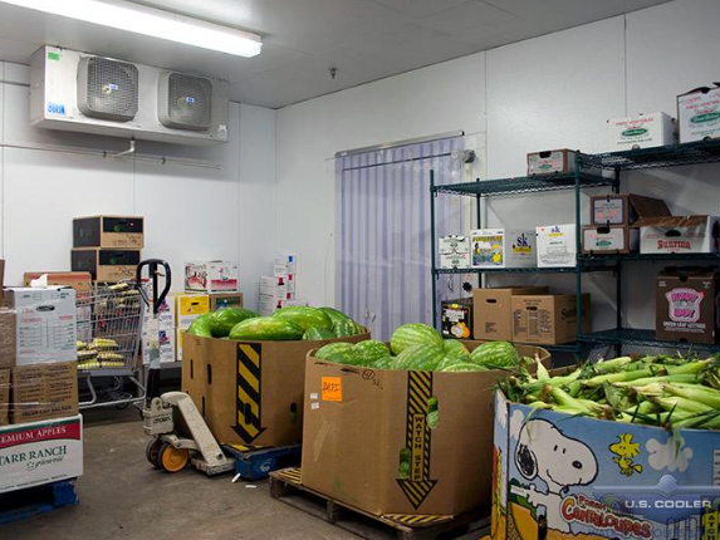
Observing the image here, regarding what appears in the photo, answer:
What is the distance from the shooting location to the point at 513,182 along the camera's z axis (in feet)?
15.5

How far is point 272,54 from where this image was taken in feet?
18.2

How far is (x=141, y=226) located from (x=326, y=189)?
6.42 ft

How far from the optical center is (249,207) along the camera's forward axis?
731cm

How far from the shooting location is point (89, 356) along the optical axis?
16.5 feet

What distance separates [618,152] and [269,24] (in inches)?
105

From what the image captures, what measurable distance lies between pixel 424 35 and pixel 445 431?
340 cm

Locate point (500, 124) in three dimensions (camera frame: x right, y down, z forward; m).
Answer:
(1.15, -1.18, 5.25)

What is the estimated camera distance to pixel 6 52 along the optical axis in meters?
5.42

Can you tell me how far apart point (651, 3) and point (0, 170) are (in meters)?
5.31

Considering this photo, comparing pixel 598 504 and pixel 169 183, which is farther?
pixel 169 183

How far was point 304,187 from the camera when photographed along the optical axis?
282 inches

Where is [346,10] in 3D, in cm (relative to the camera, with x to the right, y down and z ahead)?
(-10, -183, 456)

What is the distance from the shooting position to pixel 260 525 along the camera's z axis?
10.4 feet

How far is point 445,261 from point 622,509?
3.36m

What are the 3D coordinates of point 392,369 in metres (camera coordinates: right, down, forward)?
(0.15, 0.45, 2.90)

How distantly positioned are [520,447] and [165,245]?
528 cm

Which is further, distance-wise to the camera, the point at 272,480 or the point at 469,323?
the point at 469,323

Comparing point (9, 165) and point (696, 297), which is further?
point (9, 165)

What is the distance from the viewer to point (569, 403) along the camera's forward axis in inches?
81.0

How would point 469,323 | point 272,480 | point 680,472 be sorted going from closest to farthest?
point 680,472, point 272,480, point 469,323

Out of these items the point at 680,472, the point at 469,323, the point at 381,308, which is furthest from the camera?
the point at 381,308

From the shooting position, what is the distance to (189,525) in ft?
10.5
